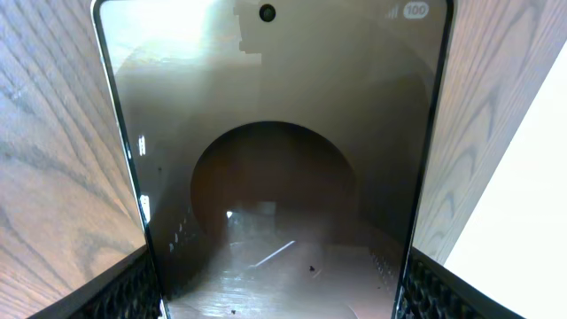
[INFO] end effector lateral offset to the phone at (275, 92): left 0.2 cm
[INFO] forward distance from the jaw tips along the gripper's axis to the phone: 0.6 cm
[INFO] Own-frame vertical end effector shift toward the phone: up
